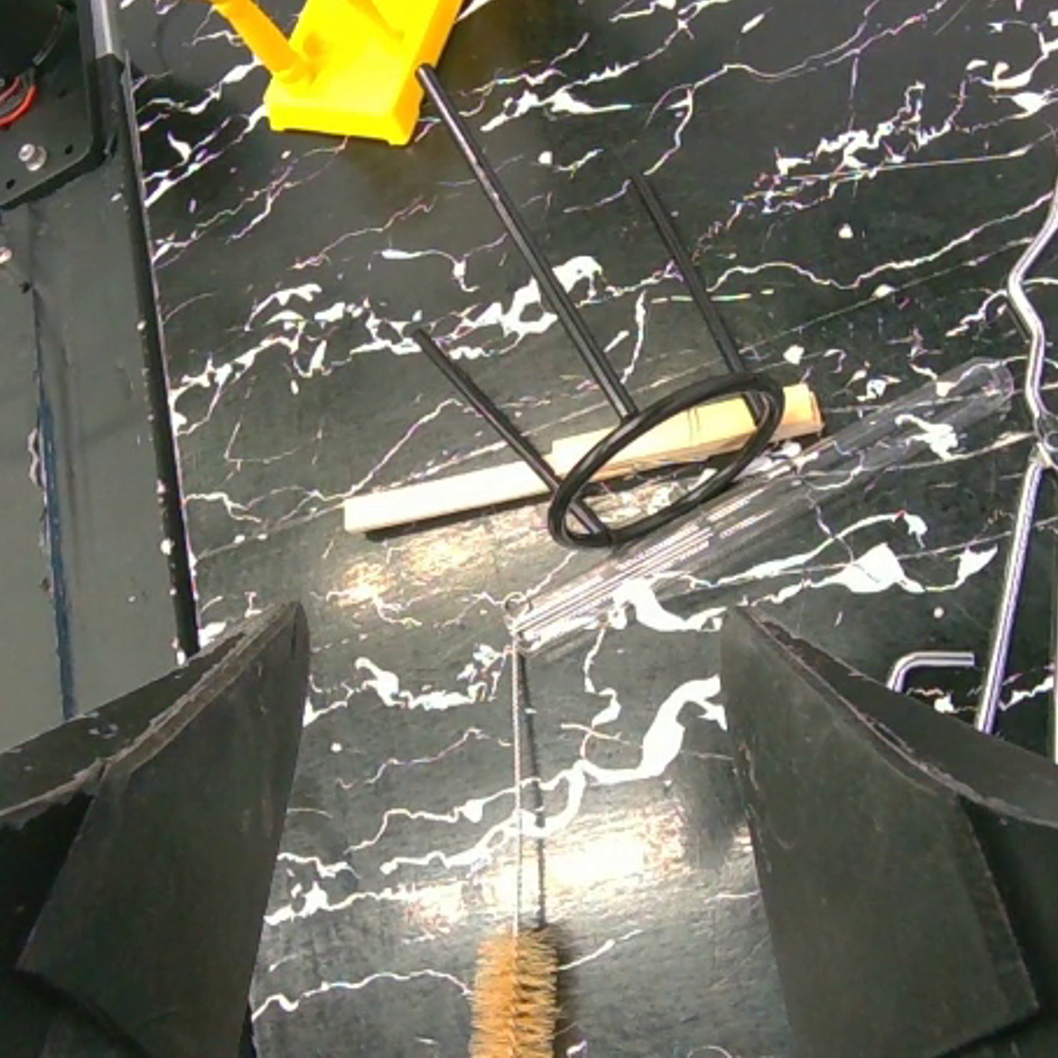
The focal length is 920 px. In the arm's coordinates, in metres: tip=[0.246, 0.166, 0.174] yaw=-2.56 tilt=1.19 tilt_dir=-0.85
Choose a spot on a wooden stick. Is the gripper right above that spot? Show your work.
Wooden stick: pixel (711, 429)
Where the gripper would land: (679, 705)
Offset right in the picture ≈ 0.018 m
Offset up in the picture ≈ 0.087 m
Picture right, in the arm's axes = (cos(yaw), sin(yaw)) = (cos(-2.56), sin(-2.56)) = (-0.836, -0.549)
Picture up, in the arm's axes = (-sin(yaw), cos(yaw)) = (0.549, -0.836)
Move = offset right × picture right + offset up × picture up = 0.018 × (-0.836, -0.549) + 0.087 × (0.549, -0.836) = (0.033, -0.083) m
Goal = tip + move = (0.246, 0.166) + (0.033, -0.083) = (0.279, 0.083) m
Length of the move = √(0.033² + (-0.083)²) = 0.089 m
Lined up (within 0.02 m)? 0.089 ≥ 0.02, so no
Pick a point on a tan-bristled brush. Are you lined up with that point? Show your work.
Tan-bristled brush: pixel (516, 1005)
Where the gripper would land: (679, 705)
Offset right in the picture ≈ -0.052 m
Offset up in the picture ≈ -0.090 m
Picture right, in the arm's axes = (cos(yaw), sin(yaw)) = (cos(-2.56), sin(-2.56)) = (-0.836, -0.549)
Picture up, in the arm's axes = (-sin(yaw), cos(yaw)) = (0.549, -0.836)
Move = offset right × picture right + offset up × picture up = -0.052 × (-0.836, -0.549) + (-0.090) × (0.549, -0.836) = (-0.006, 0.104) m
Goal = tip + move = (0.246, 0.166) + (-0.006, 0.104) = (0.240, 0.270) m
Length of the move = √((-0.006)² + 0.104²) = 0.104 m
Lined up (within 0.02 m)? 0.104 ≥ 0.02, so no
